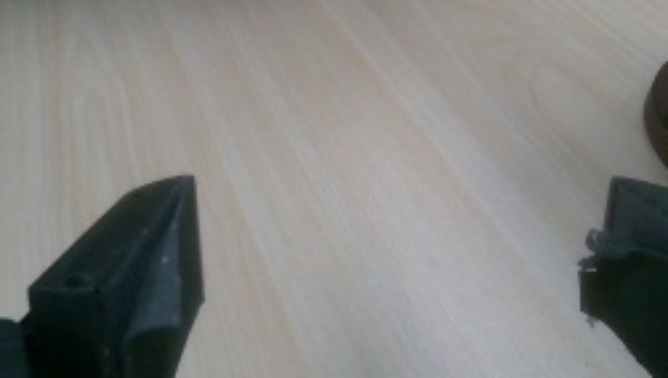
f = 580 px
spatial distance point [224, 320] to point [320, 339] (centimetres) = 3.2
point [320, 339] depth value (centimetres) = 18.5
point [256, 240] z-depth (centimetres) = 21.0
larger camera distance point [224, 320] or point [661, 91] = point [661, 91]
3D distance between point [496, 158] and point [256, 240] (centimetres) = 9.9
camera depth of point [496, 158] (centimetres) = 22.8
